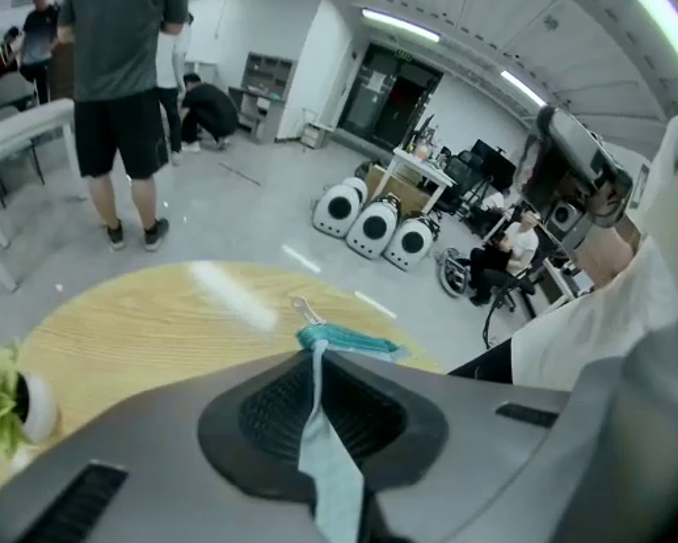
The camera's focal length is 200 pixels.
What is the depth separation between the spot at (470, 307) and the spot at (319, 126), the farther of the two?
Around 1.26 metres, I think.
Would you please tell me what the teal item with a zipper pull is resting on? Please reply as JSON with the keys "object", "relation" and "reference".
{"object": "teal item with a zipper pull", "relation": "on", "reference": "wooden tabletop"}
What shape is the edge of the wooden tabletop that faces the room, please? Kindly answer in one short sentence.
The edge of the wooden tabletop is curved and rounded.
Say which is nearer to the lens: the table @ (146, 312) or the spot at (163, 206).
The nearer one is the table @ (146, 312).
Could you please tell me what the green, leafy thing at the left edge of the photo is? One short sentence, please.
It is a potted plant.
